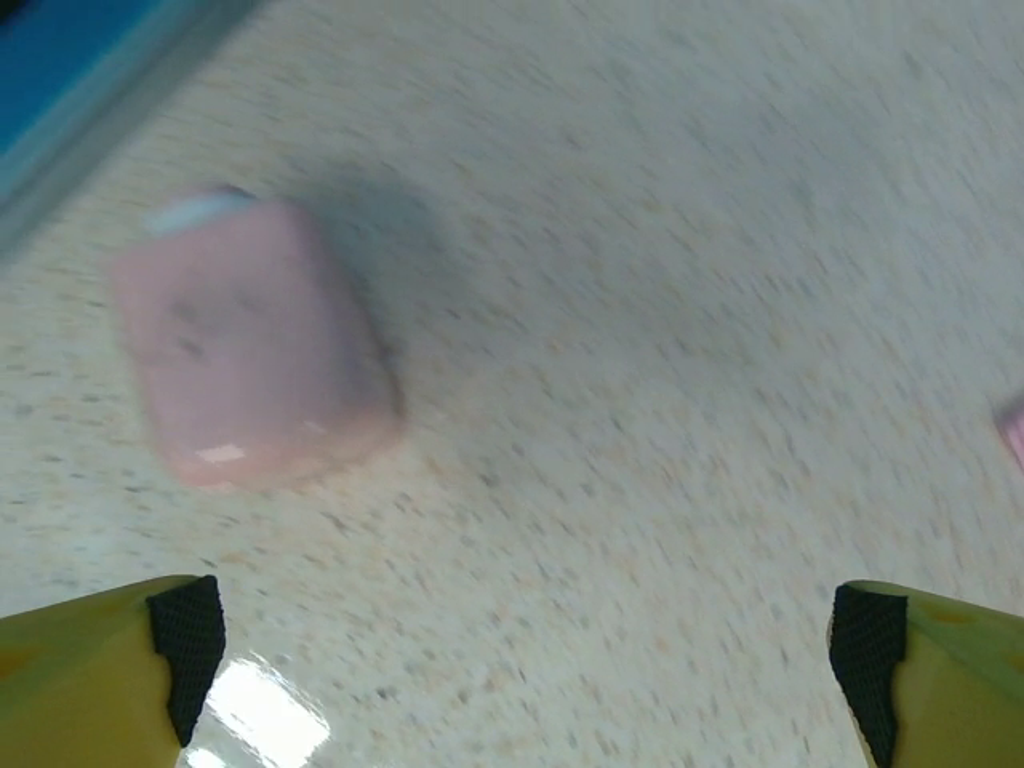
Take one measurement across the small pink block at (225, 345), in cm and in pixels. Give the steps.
True size ~ 5.5 cm
Edge pixels: (135, 378), (357, 299)
Size in the image = sqrt((357 - 135)**2 + (378 - 299)**2) = 236 px
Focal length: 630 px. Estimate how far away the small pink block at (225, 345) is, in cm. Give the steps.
Distance from the camera = focal length * true size / size in the image = 630 * 5.5 / 236 = 14.7 cm
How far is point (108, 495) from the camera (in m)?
0.21
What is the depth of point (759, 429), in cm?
22.9
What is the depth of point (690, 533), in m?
0.22
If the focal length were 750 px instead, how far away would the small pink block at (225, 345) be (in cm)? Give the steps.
Distance from the camera = focal length * true size / size in the image = 750 * 5.5 / 236 = 17.5 cm
